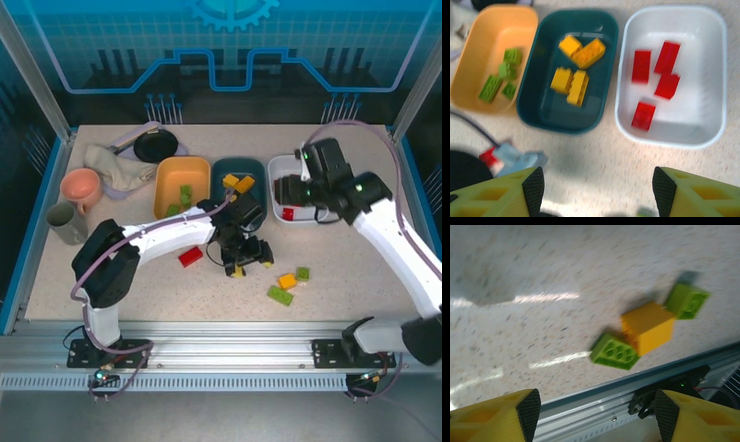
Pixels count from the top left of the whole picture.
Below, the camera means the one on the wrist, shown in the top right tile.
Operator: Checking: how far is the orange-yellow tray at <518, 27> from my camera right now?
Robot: About 43.5 centimeters
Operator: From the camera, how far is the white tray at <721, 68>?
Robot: About 27.3 centimeters
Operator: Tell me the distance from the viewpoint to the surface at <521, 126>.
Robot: About 38.5 centimeters
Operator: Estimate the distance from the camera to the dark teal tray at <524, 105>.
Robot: About 33.5 centimeters
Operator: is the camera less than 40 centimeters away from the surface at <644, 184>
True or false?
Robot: True
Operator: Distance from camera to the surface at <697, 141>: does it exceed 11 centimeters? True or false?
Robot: True
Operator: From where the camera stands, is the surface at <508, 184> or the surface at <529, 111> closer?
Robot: The surface at <508, 184>
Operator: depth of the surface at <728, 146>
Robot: About 30.2 centimeters
